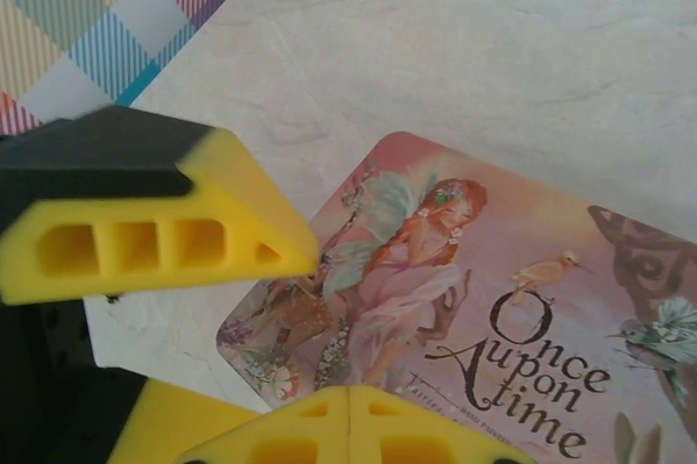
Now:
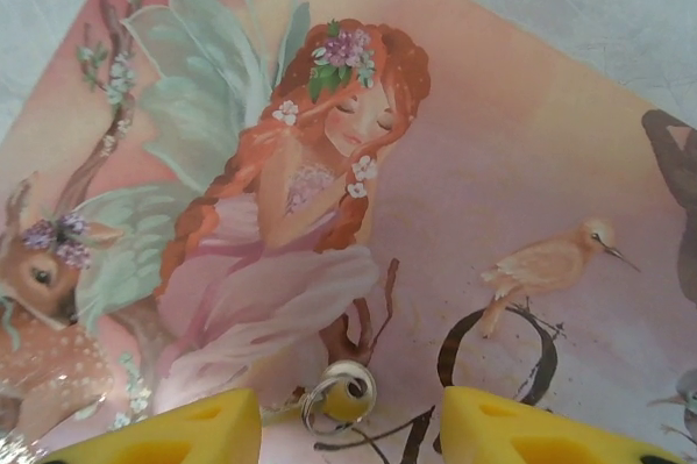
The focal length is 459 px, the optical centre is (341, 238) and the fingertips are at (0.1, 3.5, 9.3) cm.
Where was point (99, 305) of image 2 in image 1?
[332, 288]
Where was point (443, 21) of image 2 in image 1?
[493, 177]
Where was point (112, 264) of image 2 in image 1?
[341, 271]
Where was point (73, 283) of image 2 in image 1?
[323, 279]
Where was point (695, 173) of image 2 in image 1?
[617, 230]
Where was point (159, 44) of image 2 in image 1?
[374, 190]
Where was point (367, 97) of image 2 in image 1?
[459, 205]
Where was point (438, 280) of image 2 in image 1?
[490, 278]
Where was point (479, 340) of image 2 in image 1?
[511, 306]
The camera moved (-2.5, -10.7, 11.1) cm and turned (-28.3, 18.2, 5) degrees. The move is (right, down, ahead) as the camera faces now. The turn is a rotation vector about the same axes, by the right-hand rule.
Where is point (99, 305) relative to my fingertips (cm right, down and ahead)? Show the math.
Same point in image 1: (332, 288)
Lens distortion: small
Corrected for the turn = (332, 288) rotated by (28.3, -18.2, -5) degrees = (164, 54)
Shift in y = 54 − 305 = -251 px
Pixels from centre = 54 − 238 = -184 px
Depth = (focal length × move down − pixels from centre × move ahead) / shift = (459 × (-10.7) − (-184) × 11.1) / (-251) = (-4911.3 − (-2042.4)) / (-251) = -2868.9 / (-251) = 11.4 cm
Right of the camera = (x − centre x) × depth / focal length = (99 − 341) × 11.4 / 459 = -6.0 cm
Down from the camera = (y − centre y) × depth / focal length = (305 − 238) × 11.4 / 459 = 1.7 cm
From the fingertips = (right, down, depth) − fingertips = (-6.0, 1.7, 11.4) − (0.1, 3.5, 9.3) = (-6.1, -1.8, 2.1) cm
Between the fingers? no
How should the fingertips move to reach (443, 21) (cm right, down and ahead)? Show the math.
Same point in image 1: (493, 177)
Lens distortion: small
Corrected for the turn = (493, 177) rotated by (28.3, -18.2, -5) degrees = (337, -93)
Shift in y = -93 − 21 = -114 px
Pixels from centre = -93 − 238 = -331 px
Depth = (focal length × move down − pixels from centre × move ahead) / shift = (459 × (-10.7) − (-331) × 11.1) / (-114) = (-4911.3 − (-3674.1)) / (-114) = -1237.2 / (-114) = 10.9 cm
Right of the camera = (x − centre x) × depth / focal length = (443 − 341) × 10.9 / 459 = 2.4 cm
Down from the camera = (y − centre y) × depth / focal length = (21 − 238) × 10.9 / 459 = -5.2 cm
From the fingertips = (right, down, depth) − fingertips = (2.4, -5.2, 10.9) − (0.1, 3.5, 9.3) = (2.3, -8.7, 1.6) cm
Between the fingers? no
